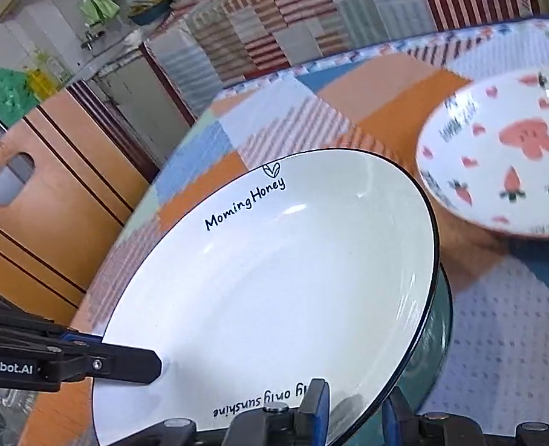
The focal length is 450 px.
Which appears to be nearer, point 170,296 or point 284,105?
point 170,296

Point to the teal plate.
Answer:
(428, 351)

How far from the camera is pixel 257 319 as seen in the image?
212mm

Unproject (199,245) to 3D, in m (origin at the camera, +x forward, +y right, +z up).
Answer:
(0.259, -0.044, -0.012)

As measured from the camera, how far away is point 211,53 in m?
1.564

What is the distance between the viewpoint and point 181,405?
19.7 cm

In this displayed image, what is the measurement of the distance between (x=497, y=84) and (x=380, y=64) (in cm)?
21.1

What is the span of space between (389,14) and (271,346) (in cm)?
125.2

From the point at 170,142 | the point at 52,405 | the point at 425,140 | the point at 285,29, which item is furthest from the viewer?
the point at 170,142

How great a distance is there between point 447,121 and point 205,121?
428 mm

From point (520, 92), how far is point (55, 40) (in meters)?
2.565

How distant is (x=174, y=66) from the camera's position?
1.668 metres

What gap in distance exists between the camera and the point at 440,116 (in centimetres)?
34.6

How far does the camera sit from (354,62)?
572mm

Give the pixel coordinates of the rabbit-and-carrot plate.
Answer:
(546, 151)

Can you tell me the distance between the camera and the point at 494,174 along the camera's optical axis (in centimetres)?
30.7

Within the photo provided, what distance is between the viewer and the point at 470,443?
7.2 centimetres

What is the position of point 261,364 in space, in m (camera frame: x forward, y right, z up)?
(0.191, -0.007, -0.061)

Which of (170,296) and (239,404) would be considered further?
(170,296)
